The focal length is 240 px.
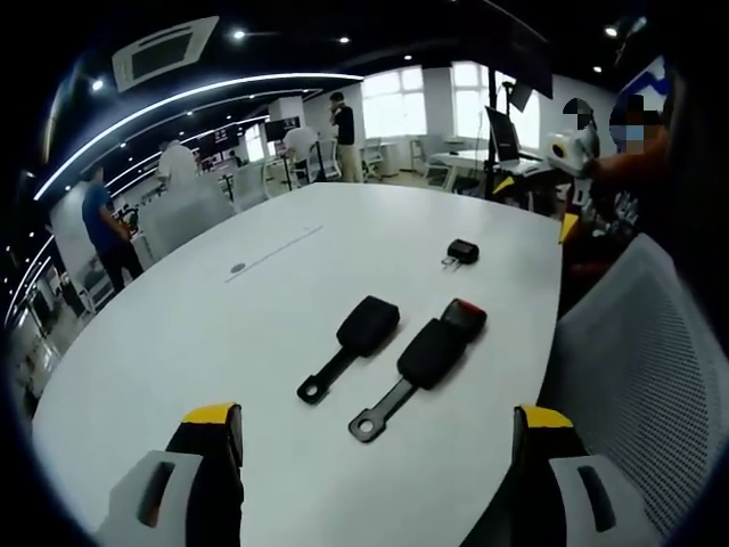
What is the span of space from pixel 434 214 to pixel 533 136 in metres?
3.785

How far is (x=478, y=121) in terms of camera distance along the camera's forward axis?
3040 millimetres

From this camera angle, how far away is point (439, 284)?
36.1cm

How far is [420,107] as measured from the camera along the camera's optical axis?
3.515 metres

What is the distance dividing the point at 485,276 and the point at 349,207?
0.473 meters

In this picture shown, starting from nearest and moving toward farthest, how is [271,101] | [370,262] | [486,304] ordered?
[486,304] < [370,262] < [271,101]

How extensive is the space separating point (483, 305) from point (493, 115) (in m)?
0.830

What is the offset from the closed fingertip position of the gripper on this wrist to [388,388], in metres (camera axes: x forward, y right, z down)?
(0.120, 0.011, 0.043)

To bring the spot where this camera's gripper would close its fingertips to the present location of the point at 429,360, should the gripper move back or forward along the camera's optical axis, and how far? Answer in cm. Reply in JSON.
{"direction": "forward", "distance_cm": 11.1}

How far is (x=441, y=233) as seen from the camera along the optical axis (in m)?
0.500

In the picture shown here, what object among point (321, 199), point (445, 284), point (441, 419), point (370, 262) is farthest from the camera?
point (321, 199)

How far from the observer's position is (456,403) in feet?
0.691

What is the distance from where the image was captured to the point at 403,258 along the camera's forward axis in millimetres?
431

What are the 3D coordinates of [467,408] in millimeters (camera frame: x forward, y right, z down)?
(204, 90, 116)

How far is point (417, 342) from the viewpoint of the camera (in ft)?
0.805

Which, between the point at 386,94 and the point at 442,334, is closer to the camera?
the point at 442,334

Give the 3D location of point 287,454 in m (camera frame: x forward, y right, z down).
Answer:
(0.182, -0.084, 0.158)

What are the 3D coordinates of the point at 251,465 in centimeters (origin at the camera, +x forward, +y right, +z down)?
(16.8, -12.3, 17.4)

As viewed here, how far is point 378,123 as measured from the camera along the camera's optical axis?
4.102 m

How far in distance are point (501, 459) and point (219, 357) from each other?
1.195ft

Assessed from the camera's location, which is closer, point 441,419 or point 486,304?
point 441,419

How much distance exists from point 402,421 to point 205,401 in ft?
0.792

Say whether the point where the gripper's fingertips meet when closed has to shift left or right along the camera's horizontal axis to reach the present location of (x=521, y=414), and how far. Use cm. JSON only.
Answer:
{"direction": "right", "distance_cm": 6.3}

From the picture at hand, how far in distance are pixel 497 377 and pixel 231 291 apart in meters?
0.460

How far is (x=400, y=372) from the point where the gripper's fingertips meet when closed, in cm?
12.4

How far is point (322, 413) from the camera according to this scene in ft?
0.716

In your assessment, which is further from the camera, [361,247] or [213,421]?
[361,247]
